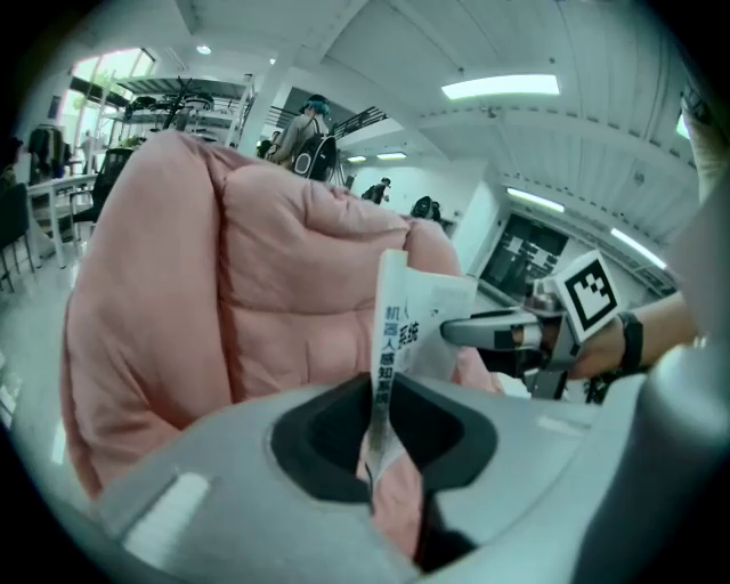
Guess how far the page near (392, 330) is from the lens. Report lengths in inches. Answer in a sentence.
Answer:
Relative to the camera, the page near (392, 330) sits at a depth of 3.7 inches.
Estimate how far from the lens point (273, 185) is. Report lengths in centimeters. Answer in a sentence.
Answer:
The camera sees point (273, 185) at a depth of 18.4 centimeters.
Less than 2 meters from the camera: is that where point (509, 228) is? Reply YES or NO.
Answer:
NO
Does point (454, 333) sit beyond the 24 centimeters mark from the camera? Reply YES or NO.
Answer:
NO
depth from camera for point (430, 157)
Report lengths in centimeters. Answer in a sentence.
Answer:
Relative to the camera, point (430, 157) sits at a depth of 328.0 centimeters.
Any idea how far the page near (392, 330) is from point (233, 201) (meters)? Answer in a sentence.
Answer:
The actual distance between the page near (392, 330) and point (233, 201) is close to 0.231 meters.
